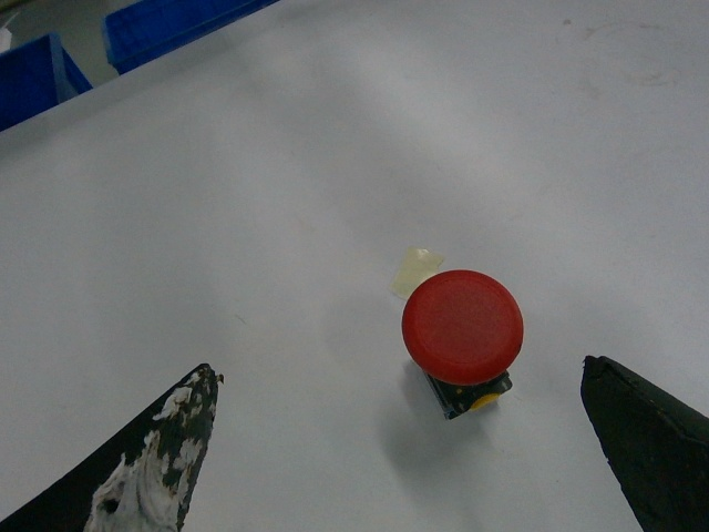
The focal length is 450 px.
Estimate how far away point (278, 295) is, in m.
0.239
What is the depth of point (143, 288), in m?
0.253
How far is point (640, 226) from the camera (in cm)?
22.7
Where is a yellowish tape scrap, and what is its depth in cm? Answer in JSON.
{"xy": [415, 269], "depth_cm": 23.4}
